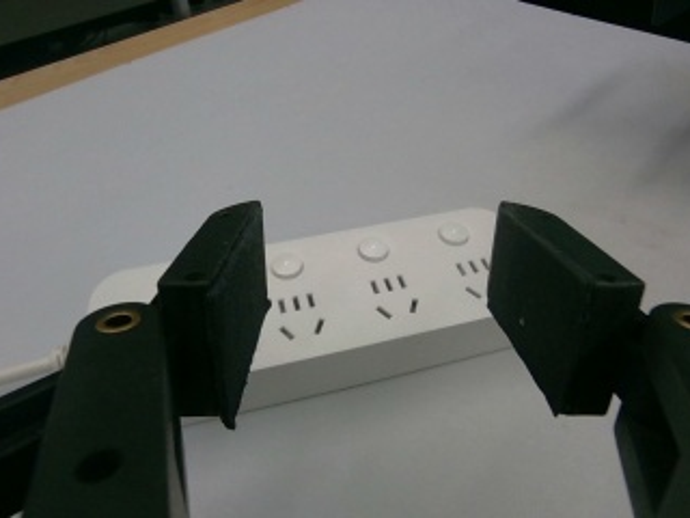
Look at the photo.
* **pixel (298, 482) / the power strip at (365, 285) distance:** 0.086 m
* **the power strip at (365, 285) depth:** 0.214 m
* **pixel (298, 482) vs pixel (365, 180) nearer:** pixel (298, 482)
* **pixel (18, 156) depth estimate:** 0.340 m
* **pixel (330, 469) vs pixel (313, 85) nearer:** pixel (330, 469)
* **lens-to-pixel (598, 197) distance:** 0.303 m
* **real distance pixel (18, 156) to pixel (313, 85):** 0.236 m
